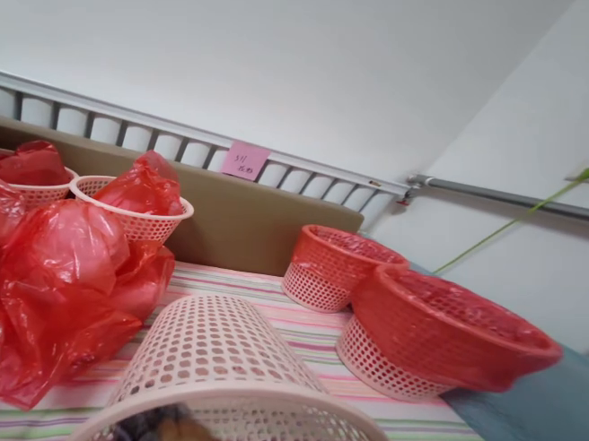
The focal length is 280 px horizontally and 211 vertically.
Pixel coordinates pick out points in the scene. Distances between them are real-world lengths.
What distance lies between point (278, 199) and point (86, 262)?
27.90 inches

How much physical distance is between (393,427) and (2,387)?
0.655 meters

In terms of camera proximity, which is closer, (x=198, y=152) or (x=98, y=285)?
(x=98, y=285)

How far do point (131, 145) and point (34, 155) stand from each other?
40.8 cm

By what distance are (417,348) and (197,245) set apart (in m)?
0.626

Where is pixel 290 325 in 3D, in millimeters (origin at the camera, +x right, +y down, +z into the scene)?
(-12, 355, 735)

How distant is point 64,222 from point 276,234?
698 mm

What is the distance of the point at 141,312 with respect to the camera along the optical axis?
434mm

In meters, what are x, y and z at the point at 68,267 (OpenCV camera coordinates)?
(-0.284, 0.080, 0.291)

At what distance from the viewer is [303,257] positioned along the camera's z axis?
82.7 centimetres

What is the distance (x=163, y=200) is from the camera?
531 mm

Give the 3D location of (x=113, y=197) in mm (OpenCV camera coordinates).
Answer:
(-377, -70, 521)

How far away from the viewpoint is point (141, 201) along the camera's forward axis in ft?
1.790

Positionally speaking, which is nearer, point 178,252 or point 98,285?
point 98,285

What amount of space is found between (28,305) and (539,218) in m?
1.375

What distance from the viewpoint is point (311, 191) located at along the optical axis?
1210mm

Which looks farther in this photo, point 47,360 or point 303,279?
point 303,279

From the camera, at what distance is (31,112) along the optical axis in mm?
666

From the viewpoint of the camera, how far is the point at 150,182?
1.625ft

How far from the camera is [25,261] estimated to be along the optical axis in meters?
0.296

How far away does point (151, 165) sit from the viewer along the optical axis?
550mm
